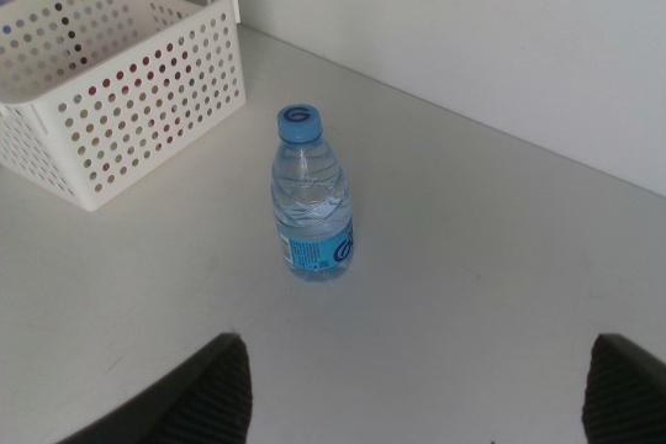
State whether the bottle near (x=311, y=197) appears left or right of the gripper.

Left.

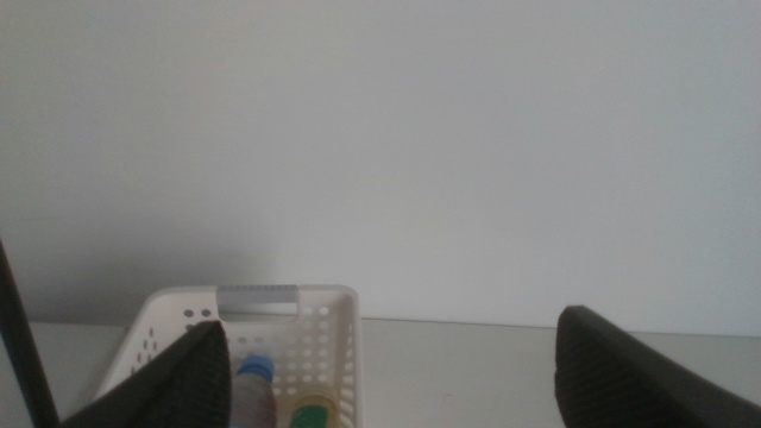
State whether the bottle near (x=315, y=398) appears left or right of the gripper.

Left.

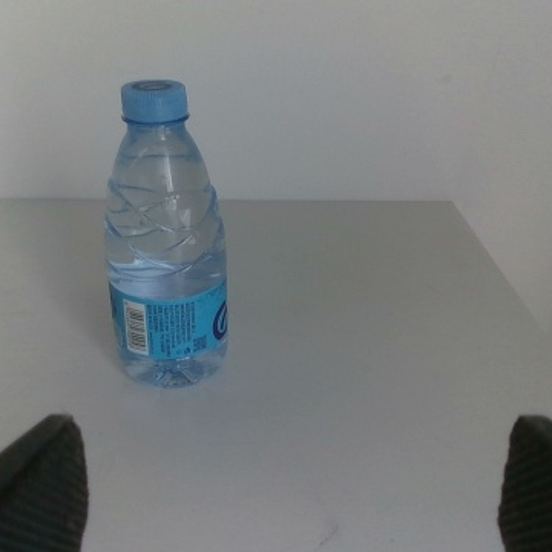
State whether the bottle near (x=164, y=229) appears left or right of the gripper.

Left.

